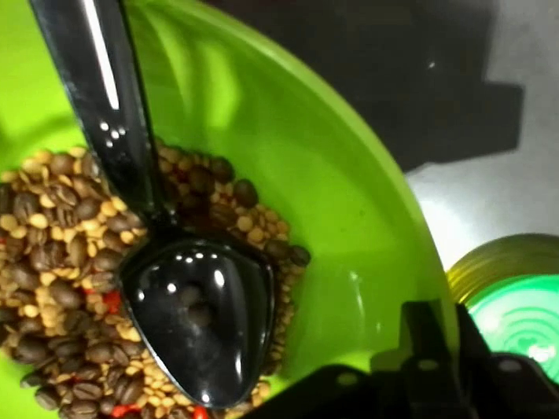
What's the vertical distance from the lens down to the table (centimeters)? 32.7
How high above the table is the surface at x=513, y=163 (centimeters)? 0.0
